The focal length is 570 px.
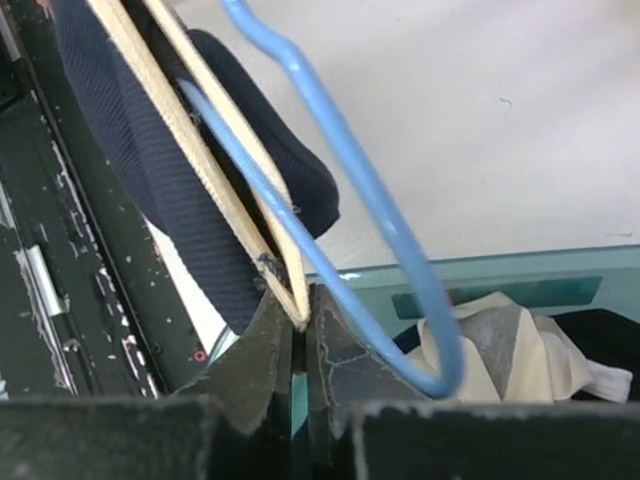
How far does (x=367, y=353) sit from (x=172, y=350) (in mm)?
388

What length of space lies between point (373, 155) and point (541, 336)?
21.5cm

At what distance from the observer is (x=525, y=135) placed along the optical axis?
17.82 inches

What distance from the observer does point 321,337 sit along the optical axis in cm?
10.3

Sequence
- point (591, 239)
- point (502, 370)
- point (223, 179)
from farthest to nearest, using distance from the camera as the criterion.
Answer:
point (591, 239)
point (502, 370)
point (223, 179)

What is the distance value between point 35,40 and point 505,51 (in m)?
0.466

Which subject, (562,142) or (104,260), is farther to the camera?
(104,260)

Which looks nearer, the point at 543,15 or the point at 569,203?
the point at 569,203

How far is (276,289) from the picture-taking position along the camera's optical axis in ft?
0.394

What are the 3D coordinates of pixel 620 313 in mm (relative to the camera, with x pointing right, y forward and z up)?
(186, 357, -45)

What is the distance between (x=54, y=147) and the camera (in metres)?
0.527

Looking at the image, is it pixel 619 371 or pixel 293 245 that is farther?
pixel 619 371

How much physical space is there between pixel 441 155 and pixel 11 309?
0.380m

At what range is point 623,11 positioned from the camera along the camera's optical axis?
1.552ft

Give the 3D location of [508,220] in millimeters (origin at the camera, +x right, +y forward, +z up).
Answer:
(141, 433, 15)

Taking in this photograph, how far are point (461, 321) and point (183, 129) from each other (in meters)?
0.249

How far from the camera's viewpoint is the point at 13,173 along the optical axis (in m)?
0.523

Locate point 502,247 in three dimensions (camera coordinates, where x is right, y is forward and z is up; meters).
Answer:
(0.135, 0.428, -0.005)

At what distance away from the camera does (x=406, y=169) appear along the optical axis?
461 millimetres

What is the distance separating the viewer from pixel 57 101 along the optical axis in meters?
0.555

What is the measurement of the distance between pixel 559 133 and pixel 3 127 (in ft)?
1.650

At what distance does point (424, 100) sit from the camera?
0.478m

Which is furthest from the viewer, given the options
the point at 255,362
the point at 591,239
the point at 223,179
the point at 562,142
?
the point at 562,142
